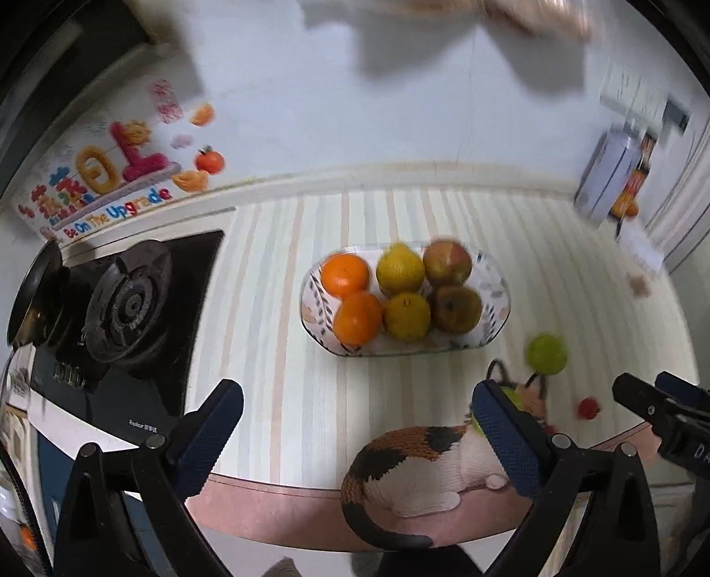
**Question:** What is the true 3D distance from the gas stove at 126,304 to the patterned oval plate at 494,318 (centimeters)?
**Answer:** It comes to 62.6 cm.

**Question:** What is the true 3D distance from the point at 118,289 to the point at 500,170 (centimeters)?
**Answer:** It comes to 79.5 cm.

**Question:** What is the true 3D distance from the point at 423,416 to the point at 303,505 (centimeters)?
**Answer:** It comes to 18.5 cm.

